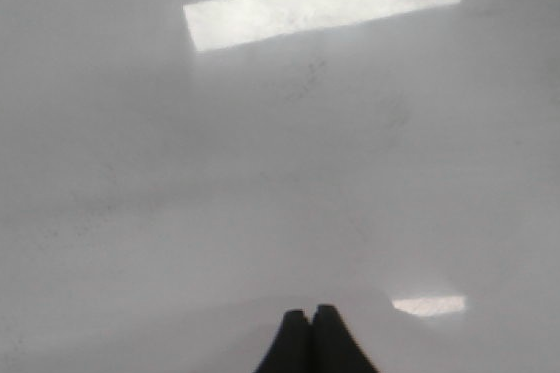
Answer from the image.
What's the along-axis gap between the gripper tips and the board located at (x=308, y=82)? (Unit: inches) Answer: Around 1.9 inches to go.
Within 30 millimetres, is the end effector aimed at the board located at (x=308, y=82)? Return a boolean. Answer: false
